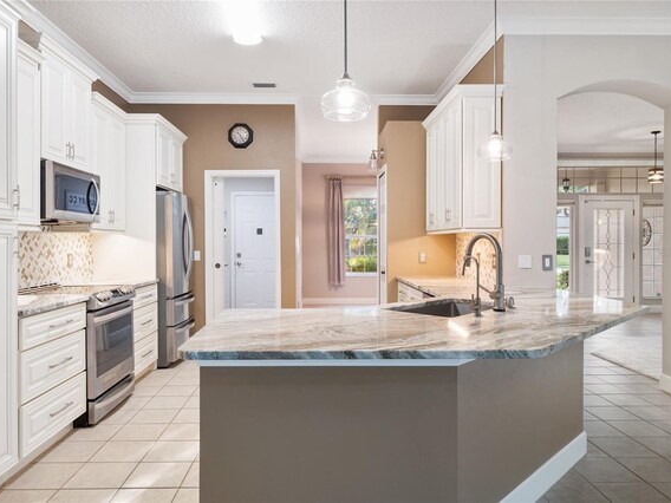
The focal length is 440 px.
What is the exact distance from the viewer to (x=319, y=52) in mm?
3875

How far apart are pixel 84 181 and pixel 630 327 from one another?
714cm

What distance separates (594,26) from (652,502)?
3169 mm

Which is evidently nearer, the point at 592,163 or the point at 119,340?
the point at 119,340

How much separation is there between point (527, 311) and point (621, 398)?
6.69 ft

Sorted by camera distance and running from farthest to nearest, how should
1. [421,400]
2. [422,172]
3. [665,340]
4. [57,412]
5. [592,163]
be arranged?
1. [592,163]
2. [422,172]
3. [665,340]
4. [57,412]
5. [421,400]

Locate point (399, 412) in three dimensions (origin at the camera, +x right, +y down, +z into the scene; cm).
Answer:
(24, 60, 164)

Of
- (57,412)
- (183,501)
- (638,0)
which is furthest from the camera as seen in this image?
(638,0)

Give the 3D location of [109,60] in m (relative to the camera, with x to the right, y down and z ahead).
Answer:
(-2.09, -1.76, 4.00)

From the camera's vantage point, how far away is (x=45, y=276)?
3.38m

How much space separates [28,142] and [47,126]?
315 mm

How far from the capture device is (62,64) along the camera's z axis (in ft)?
9.98

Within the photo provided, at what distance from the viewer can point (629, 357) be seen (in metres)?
4.77

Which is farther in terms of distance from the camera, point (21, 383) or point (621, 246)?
point (621, 246)

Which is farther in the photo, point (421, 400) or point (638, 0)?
point (638, 0)

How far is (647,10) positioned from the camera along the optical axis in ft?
10.6

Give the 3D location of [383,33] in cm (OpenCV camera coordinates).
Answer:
(38, -176, 355)

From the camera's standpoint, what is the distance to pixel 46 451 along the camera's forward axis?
2567 mm

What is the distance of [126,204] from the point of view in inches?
164

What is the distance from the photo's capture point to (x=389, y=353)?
4.56 feet

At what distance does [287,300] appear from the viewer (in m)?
5.03

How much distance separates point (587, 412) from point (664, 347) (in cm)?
107

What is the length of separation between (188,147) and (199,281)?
5.08ft
